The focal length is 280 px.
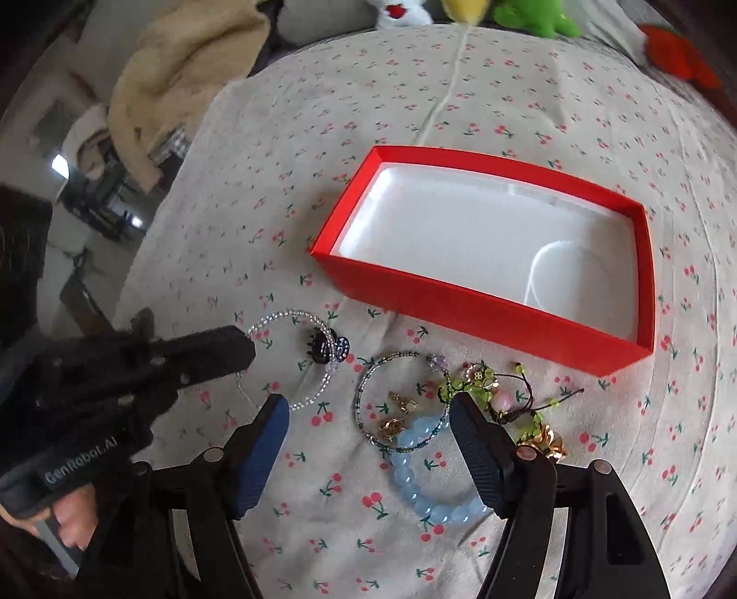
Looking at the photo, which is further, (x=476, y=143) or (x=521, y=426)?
(x=476, y=143)

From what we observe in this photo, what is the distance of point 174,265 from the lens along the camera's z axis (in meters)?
0.292

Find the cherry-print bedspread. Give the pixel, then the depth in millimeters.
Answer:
(322, 152), 254 millimeters

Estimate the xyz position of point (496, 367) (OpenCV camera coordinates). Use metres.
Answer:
(0.072, 0.025, 0.151)

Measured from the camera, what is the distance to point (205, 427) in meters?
0.192

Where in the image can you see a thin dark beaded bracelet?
[395,396]

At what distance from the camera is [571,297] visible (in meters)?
0.118

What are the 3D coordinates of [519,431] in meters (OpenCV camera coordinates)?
(0.082, 0.059, 0.133)

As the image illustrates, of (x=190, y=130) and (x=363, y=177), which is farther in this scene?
(x=190, y=130)

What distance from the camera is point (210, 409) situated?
7.76 inches

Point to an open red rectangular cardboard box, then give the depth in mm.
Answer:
[484,317], 129 mm

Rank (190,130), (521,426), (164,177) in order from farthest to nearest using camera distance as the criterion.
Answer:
(164,177) > (190,130) > (521,426)

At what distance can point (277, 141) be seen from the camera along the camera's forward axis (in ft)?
0.970

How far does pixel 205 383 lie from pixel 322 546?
0.159 meters

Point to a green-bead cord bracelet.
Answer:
(498,392)

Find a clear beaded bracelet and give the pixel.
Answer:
(295, 360)

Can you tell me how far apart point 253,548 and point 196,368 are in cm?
15.5

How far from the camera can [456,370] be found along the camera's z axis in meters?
0.158

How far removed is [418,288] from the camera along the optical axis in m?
0.132

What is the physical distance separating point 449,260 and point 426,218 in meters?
0.032

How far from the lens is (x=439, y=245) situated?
14.9 centimetres

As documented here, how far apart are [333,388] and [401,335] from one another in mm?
55

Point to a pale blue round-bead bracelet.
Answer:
(428, 479)
